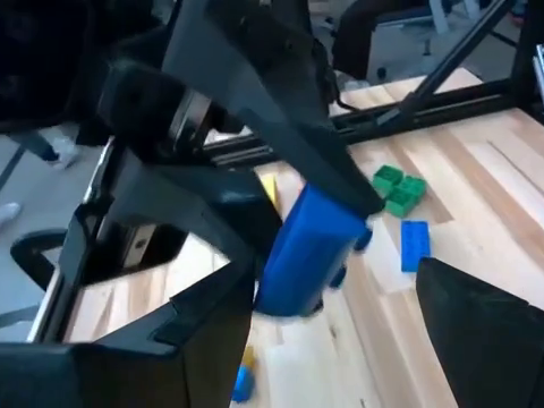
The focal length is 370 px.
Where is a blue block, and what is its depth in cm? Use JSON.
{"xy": [415, 228], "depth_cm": 44.2}
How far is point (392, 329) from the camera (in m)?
0.38
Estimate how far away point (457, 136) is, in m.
0.60
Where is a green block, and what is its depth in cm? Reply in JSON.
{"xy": [402, 202], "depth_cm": 47.9}
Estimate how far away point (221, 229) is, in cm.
12.5
